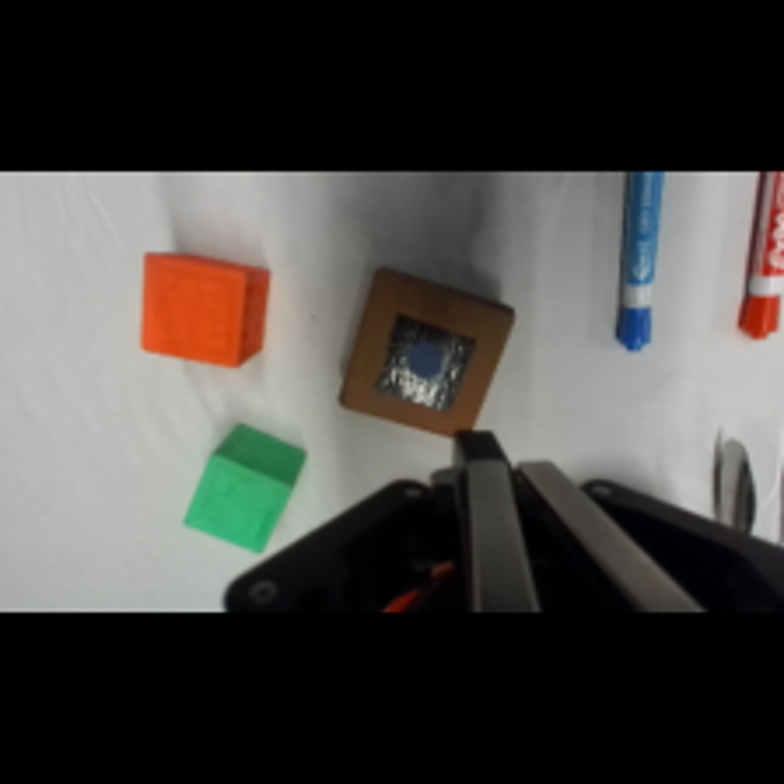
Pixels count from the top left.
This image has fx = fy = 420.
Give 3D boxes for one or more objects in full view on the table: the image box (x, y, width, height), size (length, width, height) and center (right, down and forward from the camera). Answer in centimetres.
1. orange cube: [144, 256, 126, 112], [5.9, 5.9, 5.2], [-11.1, -5.3, 26.7] cm
2. green cube: [186, 427, 122, 126], [6.2, 5.5, 5.3], [-9.9, 6.4, 30.0] cm
3. silver metal object: [714, 441, 42, 95], [7.0, 2.2, 1.6], [26.3, 7.3, 32.2] cm

